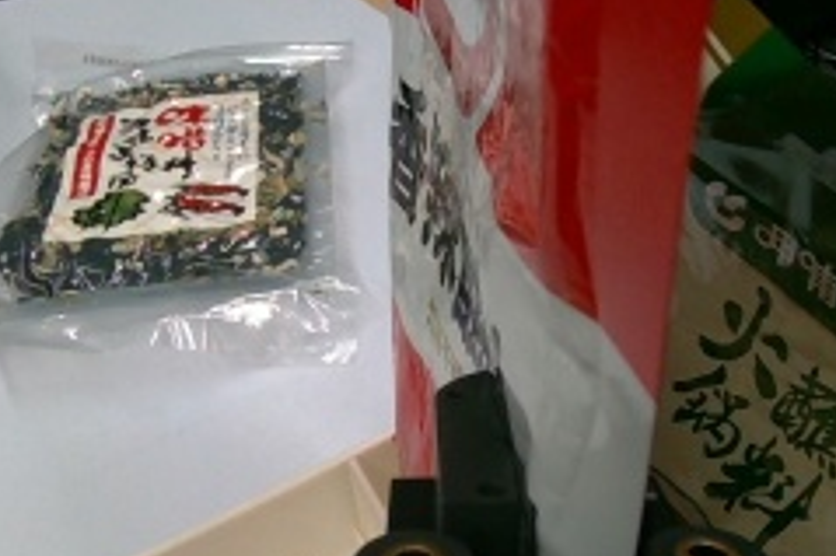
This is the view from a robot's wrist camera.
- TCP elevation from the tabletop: 5.9 inches
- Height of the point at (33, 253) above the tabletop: 0.7 inches
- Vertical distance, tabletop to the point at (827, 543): 3.4 inches
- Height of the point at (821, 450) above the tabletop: 4.1 inches
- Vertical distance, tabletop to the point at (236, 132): 0.6 inches
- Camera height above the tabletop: 9.5 inches
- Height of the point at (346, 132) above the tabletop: 0.0 inches
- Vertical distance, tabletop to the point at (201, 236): 0.6 inches
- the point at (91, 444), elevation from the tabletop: 0.0 inches
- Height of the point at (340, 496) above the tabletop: 1.6 inches
